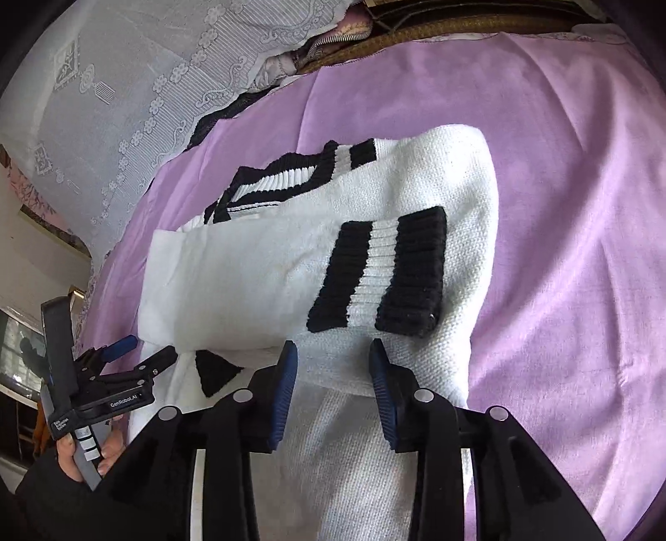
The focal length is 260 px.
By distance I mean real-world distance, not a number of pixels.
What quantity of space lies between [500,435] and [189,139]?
696 millimetres

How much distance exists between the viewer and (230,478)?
1.75 inches

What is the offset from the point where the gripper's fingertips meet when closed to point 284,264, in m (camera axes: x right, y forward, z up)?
(-0.031, 0.025, 0.047)

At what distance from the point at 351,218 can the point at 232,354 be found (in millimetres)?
116

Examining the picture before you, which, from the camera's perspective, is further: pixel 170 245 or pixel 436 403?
pixel 170 245

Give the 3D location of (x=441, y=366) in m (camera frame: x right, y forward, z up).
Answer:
(0.042, 0.090, -0.033)

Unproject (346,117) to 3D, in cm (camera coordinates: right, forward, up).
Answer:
(1.2, 21.6, 16.3)

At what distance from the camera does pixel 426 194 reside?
13.1 centimetres

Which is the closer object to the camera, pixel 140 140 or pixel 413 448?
pixel 413 448

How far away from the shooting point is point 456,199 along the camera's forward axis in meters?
0.120

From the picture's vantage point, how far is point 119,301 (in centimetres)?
34.8

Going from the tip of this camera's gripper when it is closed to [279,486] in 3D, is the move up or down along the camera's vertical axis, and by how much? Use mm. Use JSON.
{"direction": "down", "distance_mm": 75}

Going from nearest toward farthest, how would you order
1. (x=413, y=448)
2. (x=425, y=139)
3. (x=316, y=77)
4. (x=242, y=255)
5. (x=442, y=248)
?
(x=413, y=448)
(x=442, y=248)
(x=425, y=139)
(x=242, y=255)
(x=316, y=77)

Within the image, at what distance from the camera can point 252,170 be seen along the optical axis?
10.15 inches

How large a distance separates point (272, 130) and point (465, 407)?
344 millimetres

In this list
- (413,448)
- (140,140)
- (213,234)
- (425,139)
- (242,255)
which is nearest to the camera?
(413,448)

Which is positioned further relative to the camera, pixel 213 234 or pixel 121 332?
pixel 121 332

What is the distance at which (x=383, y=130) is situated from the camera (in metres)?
0.186

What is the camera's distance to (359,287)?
12.1 cm

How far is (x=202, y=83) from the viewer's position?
373 mm

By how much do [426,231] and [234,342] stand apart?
0.426 feet

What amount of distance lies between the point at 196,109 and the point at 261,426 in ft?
2.086

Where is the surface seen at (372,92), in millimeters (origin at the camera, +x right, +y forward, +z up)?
(39, 207, 193)

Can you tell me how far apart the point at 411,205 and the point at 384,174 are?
1.25 inches

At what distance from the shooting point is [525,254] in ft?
0.326

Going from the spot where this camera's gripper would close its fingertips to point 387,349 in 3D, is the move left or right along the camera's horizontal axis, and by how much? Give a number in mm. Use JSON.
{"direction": "right", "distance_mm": 22}

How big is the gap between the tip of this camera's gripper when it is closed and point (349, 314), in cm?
2.6
